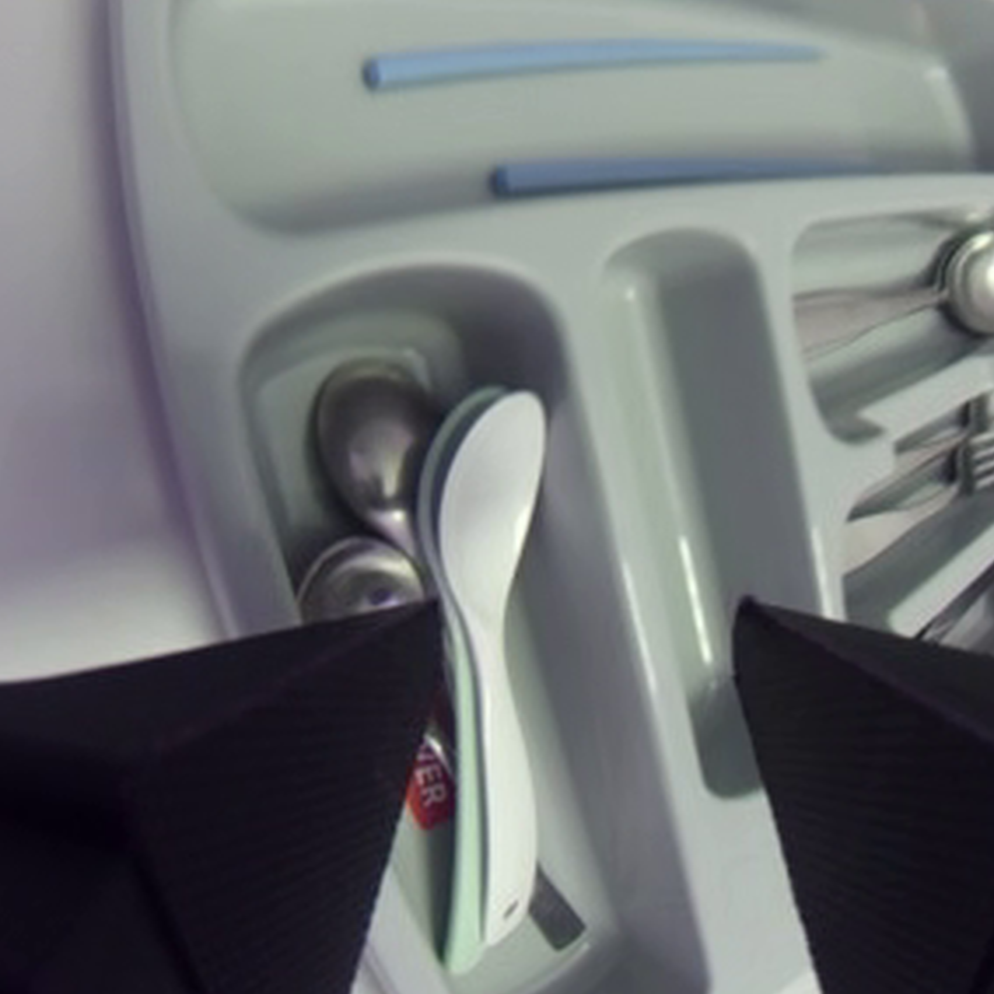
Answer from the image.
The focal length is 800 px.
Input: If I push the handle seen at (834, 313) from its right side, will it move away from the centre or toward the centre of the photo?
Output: toward the centre
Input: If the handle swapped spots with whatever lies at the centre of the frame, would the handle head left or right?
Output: left
